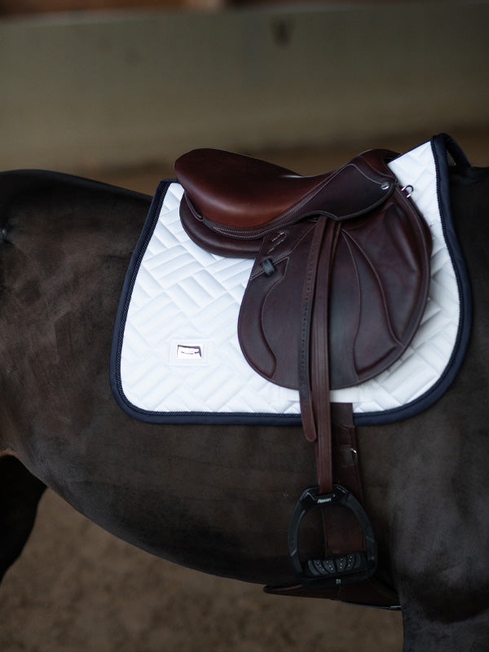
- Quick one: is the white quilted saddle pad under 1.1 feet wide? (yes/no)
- no
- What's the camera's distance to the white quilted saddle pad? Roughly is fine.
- That's 6 feet.
